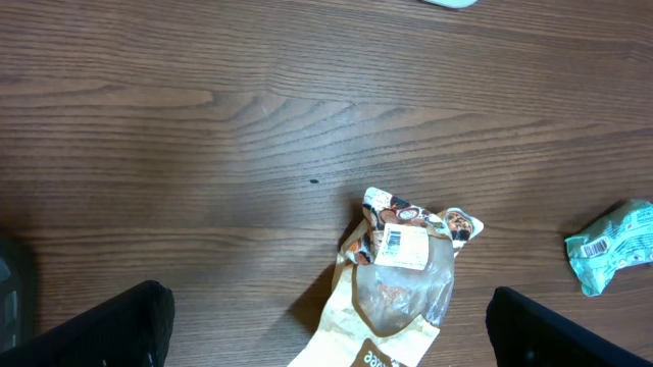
Input: What direction, left or right, puts the gripper in line with the teal packet?
Output: I'm going with right.
Input: What depth does the camera see the teal packet at in centimetres?
Output: It's roughly 37.5 cm from the lens.
